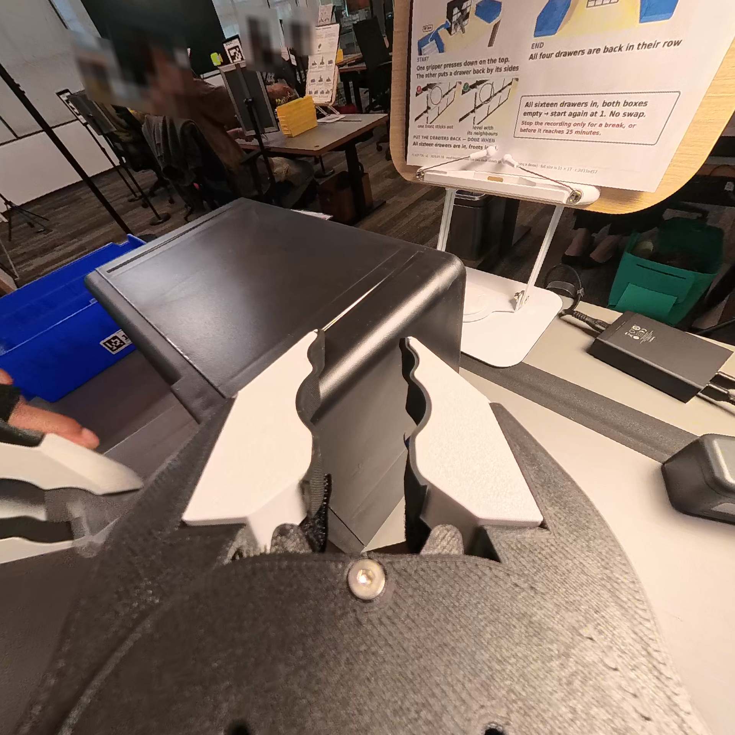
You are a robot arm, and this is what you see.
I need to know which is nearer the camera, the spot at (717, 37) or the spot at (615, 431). The spot at (717, 37) is the nearer one.
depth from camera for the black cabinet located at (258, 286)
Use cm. 19.6 cm.
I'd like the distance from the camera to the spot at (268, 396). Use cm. 9.5 cm or so.
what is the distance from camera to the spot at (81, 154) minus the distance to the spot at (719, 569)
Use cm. About 456.3 cm.
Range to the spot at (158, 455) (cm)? Close to 38.8 cm.
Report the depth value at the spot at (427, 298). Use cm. 16.9 cm, roughly.
